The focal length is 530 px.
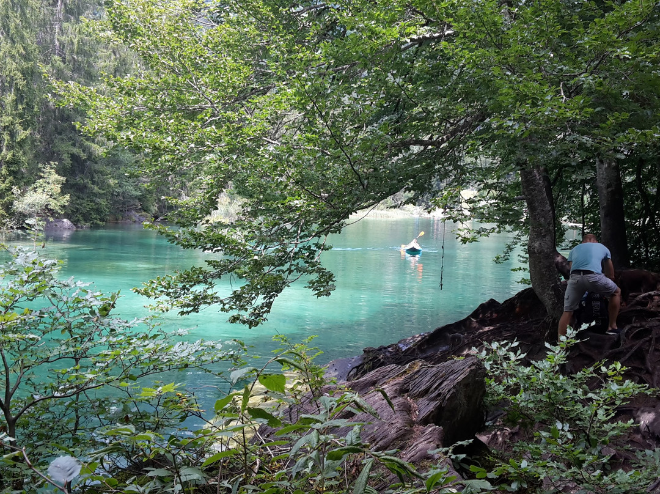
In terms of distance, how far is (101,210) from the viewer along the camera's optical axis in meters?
43.0

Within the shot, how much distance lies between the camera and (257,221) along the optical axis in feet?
21.0

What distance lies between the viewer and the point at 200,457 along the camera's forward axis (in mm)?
2242

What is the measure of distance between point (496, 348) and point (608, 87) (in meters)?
2.60

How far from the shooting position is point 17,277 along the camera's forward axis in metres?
3.38

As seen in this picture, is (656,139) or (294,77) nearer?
(656,139)

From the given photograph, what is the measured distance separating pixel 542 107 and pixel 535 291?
14.3 feet

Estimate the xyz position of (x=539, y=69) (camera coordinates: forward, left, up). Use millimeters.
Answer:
(5215, -2062, 1744)

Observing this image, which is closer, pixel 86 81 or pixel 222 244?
pixel 222 244

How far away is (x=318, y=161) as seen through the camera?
19.6 feet

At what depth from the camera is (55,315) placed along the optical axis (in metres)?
3.88

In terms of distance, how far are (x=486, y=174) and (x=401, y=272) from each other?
680 inches

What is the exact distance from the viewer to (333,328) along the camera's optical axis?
14.0 m

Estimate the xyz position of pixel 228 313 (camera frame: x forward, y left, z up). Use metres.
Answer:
(16.06, 3.06, -2.02)

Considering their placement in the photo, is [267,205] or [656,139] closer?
[656,139]

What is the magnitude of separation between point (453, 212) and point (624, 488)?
4665 mm

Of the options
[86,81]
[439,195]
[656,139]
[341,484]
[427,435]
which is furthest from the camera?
[86,81]

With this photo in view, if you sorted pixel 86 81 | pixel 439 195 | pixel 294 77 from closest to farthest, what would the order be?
pixel 294 77, pixel 439 195, pixel 86 81

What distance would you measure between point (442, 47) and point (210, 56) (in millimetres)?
4831

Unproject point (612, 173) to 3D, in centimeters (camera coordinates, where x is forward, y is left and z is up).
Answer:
(787, -419, 109)

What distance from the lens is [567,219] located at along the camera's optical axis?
37.9 feet

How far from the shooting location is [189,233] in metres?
6.03

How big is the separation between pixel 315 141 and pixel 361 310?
10.4 meters
